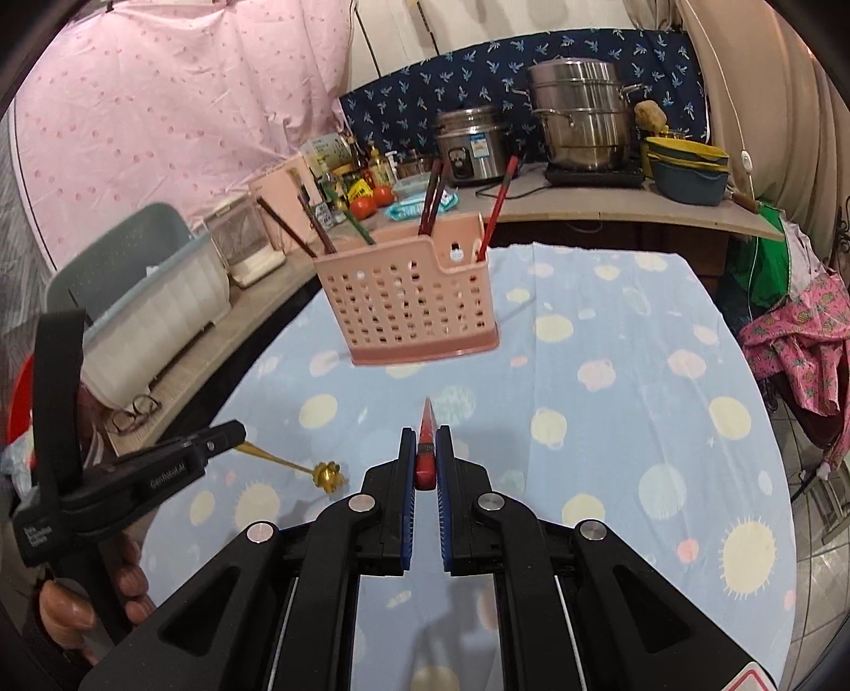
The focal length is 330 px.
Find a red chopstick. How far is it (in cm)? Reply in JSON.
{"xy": [515, 161], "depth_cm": 30.2}
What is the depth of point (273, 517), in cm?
27.2
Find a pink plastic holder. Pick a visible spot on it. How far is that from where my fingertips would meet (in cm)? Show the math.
Where the fingertips would meet: at (430, 448), depth ≈ 12.9 cm
Pink plastic holder: at (408, 298), depth ≈ 34.5 cm
Ahead = object depth - fingertip depth = 34.5 - 12.9 = 21.6 cm
Right of the fingertips ≈ -2.1 cm
Down from the fingertips ≈ -9.9 cm
Distance = sqrt(ahead^2 + right^2 + down^2) = sqrt(21.6^2 + (-2.1)^2 + (-9.9)^2) = 23.9 cm
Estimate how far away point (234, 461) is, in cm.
34.1
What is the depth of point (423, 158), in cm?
110.5
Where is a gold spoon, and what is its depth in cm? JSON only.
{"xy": [332, 478], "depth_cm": 26.8}
